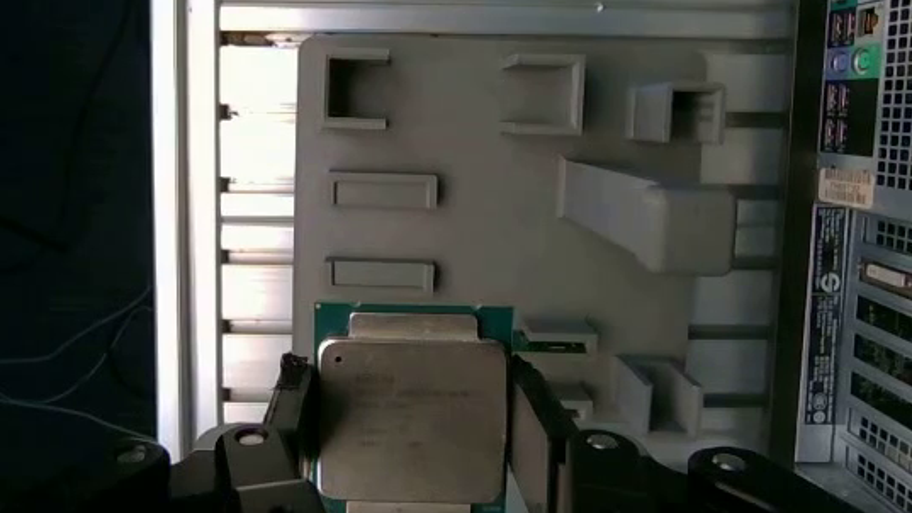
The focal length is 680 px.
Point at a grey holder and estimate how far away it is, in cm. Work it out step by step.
Location: (675, 226)
Edges: (637, 258), (651, 181)
Size in the image = √((651 - 637)² + (258 - 181)²) = 78 px
True size ≈ 2.8 cm
Depth = focal length × true size / size in the image = 680 × 2.8 / 78 = 24.4 cm
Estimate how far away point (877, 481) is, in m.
0.334
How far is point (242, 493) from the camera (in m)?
0.095
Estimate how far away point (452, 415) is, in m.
0.150
